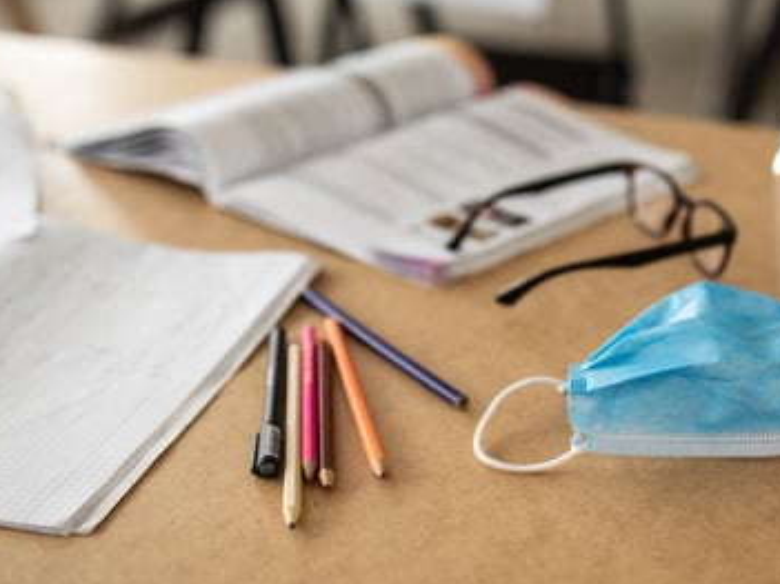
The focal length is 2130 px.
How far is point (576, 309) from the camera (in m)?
1.092
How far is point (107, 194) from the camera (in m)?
1.216
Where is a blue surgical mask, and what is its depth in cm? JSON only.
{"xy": [730, 385], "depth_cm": 97.4}
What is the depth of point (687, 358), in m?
0.974
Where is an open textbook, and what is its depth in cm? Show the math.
Location: (383, 156)
Opposite edges: (67, 143), (690, 174)
Size in the image = sqrt((690 - 67)**2 + (174 - 143)**2) = 624 px
Actual size ~ 36.4 cm
Distance from the camera = focal length * actual size / size in the image = 2130 * 36.4 / 624 = 124.2 cm
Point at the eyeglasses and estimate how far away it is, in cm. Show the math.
Location: (643, 214)
Opposite edges: (456, 227), (732, 223)
Size in the image = sqrt((732 - 456)**2 + (227 - 223)**2) = 276 px
Actual size ~ 15.3 cm
Distance from the camera = focal length * actual size / size in the image = 2130 * 15.3 / 276 = 118.1 cm
